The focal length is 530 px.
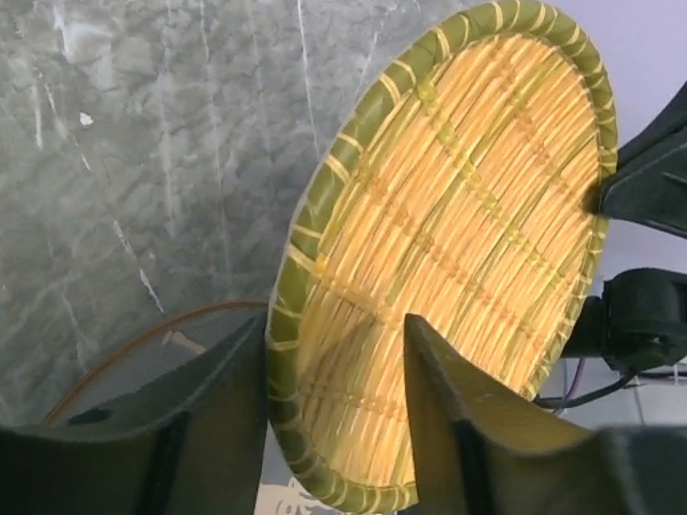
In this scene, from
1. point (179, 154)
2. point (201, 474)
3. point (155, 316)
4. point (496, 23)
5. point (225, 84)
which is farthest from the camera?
point (225, 84)

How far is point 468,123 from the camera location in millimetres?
158

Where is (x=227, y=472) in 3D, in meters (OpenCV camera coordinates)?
(-0.020, 0.037, 0.090)

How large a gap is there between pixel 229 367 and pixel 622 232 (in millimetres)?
783

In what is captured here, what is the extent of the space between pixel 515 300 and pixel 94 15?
21.6 cm

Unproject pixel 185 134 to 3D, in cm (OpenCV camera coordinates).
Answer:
(-7.6, -5.9, 25.3)

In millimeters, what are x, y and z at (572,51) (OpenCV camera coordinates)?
(75, -67, 168)

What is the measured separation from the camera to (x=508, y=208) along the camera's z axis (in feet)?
0.638

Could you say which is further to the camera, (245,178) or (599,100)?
(245,178)

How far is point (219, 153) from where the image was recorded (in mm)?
268

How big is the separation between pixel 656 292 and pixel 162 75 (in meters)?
0.434

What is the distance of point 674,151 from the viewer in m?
0.215

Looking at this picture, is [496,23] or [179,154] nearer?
[496,23]

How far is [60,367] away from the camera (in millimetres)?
198

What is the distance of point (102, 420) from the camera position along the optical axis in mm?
72

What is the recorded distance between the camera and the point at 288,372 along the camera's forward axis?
0.127 m

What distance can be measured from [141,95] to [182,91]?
0.023m

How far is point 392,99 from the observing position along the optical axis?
0.397 feet

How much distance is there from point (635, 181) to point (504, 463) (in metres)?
0.209

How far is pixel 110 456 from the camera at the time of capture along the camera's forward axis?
5.0 cm

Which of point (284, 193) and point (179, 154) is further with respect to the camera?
point (284, 193)

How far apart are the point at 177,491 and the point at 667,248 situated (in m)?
0.819

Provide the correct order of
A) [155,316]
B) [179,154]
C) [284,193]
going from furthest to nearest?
[284,193], [179,154], [155,316]
